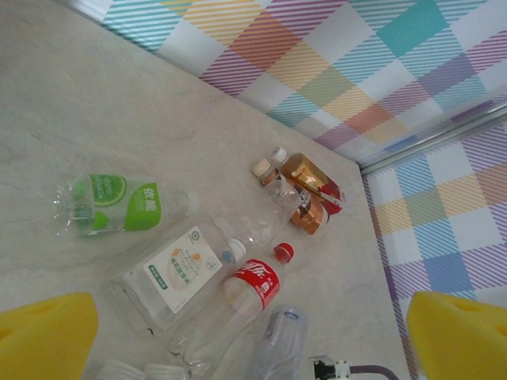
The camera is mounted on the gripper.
Tell me if the green label at (143, 215) is wider than 7 cm.
[1] No [2] Yes
1
What's the spatial distance between the bottle at (200, 342) and the green label at (143, 215)?
[1] 9 cm [2] 2 cm [3] 5 cm [4] 17 cm
4
closer one? the yellow cap at (263, 165) / the green label at (143, 215)
[1] the green label [2] the yellow cap
1
